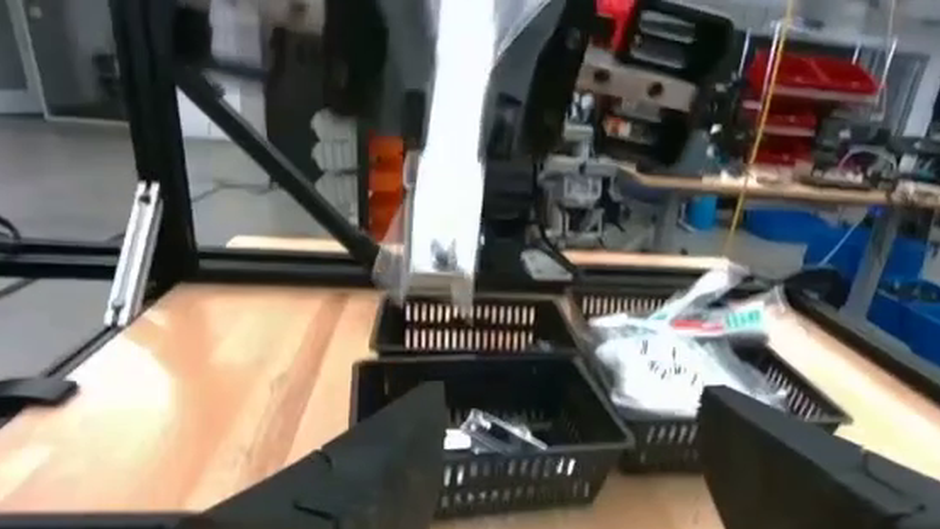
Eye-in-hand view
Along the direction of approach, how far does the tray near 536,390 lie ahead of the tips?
10.4 in.
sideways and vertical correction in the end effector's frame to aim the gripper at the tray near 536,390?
Right 0.2 in, then down 5.7 in.
